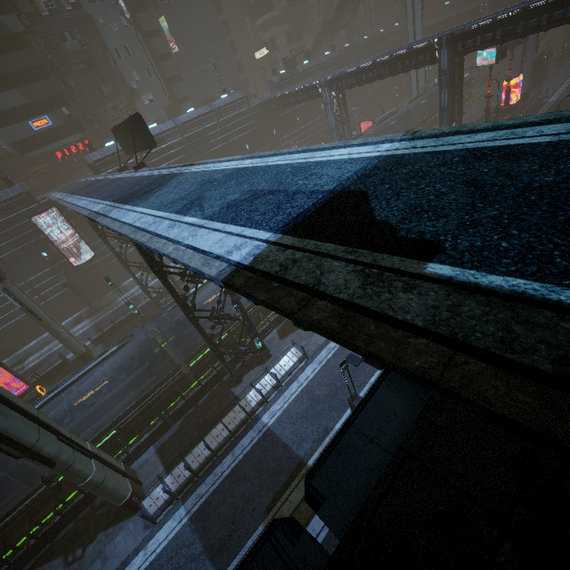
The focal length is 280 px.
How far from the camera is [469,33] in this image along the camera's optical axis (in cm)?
2264

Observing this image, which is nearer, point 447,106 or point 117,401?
point 117,401

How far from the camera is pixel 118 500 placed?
42.4 ft

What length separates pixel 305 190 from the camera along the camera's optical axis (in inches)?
203

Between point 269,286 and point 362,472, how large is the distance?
1.90 m

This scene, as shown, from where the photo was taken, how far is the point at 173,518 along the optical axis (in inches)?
513

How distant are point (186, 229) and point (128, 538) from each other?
15.5 meters

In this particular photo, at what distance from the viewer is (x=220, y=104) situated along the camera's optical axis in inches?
1571

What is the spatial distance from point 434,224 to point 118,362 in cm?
1983

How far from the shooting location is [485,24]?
71.7 feet

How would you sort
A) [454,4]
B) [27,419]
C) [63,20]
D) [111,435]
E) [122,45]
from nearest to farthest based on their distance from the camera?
[27,419] → [111,435] → [63,20] → [122,45] → [454,4]

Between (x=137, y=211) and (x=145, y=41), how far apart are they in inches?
2054

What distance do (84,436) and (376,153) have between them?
19.4 m

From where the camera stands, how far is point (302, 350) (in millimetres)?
17172

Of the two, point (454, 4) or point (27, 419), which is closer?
point (27, 419)

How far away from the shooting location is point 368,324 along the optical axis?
87.4 inches

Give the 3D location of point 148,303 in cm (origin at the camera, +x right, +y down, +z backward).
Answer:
(-1399, 187, -2916)

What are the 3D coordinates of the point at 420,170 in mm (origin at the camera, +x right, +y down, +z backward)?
(1990, -1677, -4176)

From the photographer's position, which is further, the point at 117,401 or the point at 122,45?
the point at 122,45

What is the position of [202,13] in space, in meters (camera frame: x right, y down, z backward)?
(-12.99, -42.76, -44.94)

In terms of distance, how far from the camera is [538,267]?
2.14 metres

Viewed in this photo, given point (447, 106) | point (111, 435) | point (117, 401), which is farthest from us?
point (447, 106)

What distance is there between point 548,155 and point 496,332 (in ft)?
9.50
